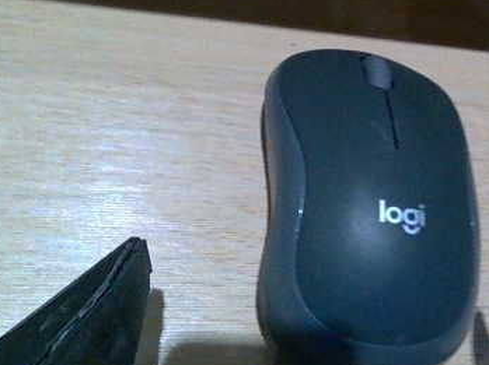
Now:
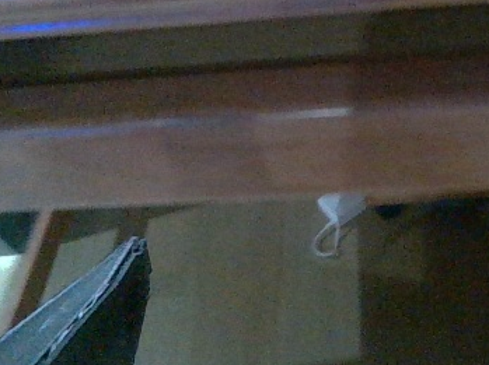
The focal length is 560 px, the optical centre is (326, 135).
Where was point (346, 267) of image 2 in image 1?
hidden
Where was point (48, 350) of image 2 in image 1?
on the gripper
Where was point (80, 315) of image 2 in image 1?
on the gripper
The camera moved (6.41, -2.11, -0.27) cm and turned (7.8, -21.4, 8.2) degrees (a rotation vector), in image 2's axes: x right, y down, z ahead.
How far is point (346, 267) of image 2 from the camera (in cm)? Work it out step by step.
Same point in image 1: hidden, so can't triangulate
Depth ≈ 97.3 cm
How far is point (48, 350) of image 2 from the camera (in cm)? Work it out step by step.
Same point in image 1: it moves with the camera, so can't triangulate
Depth ≈ 7.1 cm
